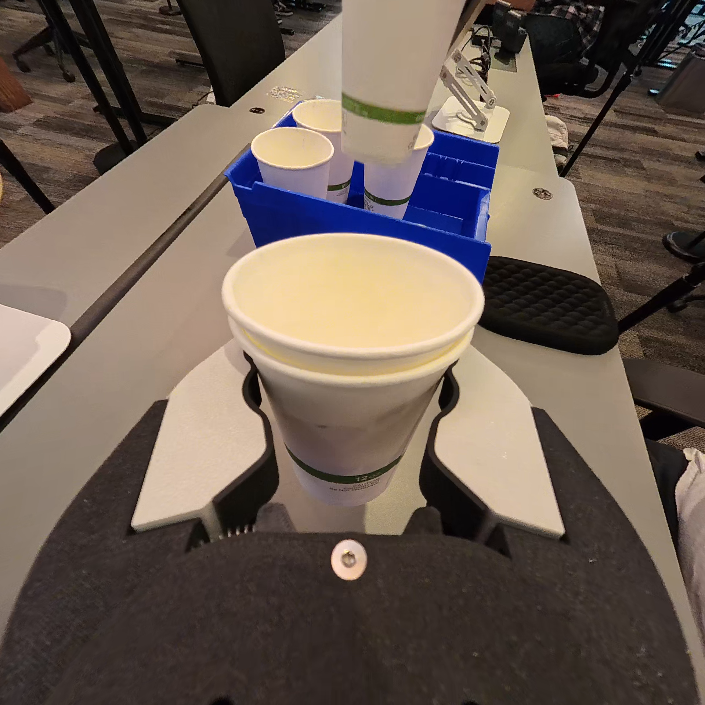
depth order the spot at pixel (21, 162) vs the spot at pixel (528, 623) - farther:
The spot at pixel (21, 162).
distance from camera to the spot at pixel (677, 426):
19.3 inches.
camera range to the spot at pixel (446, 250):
11.8 inches.
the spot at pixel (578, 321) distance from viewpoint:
13.8 inches.
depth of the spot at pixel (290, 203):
12.2 inches.
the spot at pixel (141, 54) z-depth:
101.2 inches.
